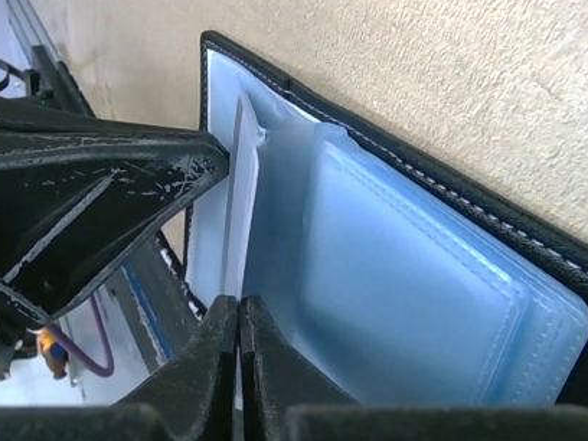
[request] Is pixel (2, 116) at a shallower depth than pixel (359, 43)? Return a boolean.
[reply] False
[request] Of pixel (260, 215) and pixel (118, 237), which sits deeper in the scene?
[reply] pixel (118, 237)
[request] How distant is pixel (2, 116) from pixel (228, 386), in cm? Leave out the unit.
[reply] 12.6
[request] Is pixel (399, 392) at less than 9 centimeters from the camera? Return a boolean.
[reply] False
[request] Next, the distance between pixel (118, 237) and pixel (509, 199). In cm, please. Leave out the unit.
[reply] 12.5
